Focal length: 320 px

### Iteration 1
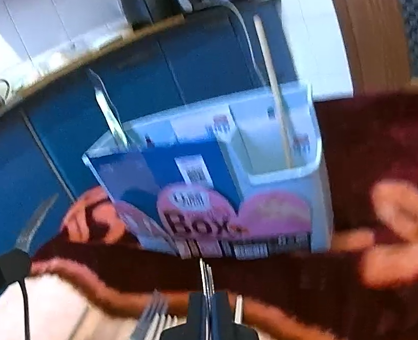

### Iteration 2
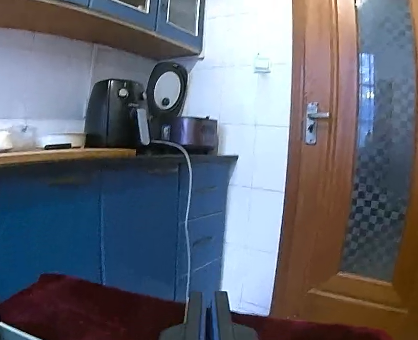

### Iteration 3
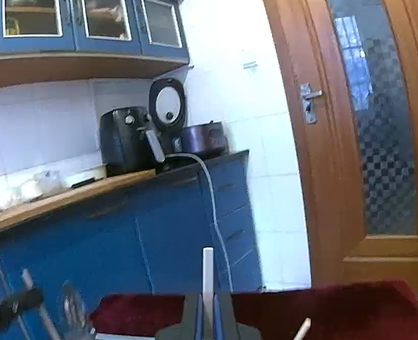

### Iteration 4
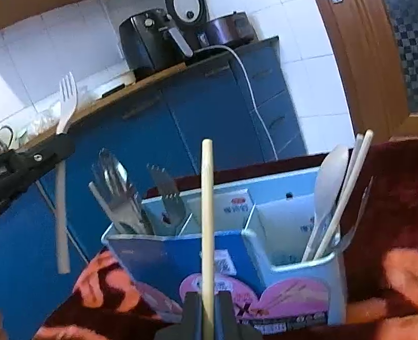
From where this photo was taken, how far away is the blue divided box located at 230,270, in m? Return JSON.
{"result_m": 0.208}
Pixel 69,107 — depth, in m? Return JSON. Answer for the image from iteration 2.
{"result_m": 1.303}
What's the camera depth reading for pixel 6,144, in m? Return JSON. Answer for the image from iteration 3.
{"result_m": 1.118}
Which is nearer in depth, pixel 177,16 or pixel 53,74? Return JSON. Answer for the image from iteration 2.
{"result": "pixel 53,74"}
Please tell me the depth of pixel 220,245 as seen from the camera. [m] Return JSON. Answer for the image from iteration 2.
{"result_m": 1.540}
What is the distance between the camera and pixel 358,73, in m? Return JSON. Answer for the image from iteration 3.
{"result_m": 1.221}
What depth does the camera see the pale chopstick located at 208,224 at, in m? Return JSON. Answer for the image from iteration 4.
{"result_m": 0.131}
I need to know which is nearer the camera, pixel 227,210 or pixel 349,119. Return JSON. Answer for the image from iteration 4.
{"result": "pixel 227,210"}
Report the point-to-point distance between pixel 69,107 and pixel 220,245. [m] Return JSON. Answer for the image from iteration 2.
{"result_m": 0.986}
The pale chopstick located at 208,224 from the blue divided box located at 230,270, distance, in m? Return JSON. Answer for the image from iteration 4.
{"result_m": 0.092}
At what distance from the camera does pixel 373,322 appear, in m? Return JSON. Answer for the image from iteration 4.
{"result_m": 0.197}
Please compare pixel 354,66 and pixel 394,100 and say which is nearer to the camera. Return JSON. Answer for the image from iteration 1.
{"result": "pixel 394,100"}
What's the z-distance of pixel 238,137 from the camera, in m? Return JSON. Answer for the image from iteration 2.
{"result_m": 1.527}
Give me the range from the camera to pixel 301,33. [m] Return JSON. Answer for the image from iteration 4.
{"result_m": 1.360}
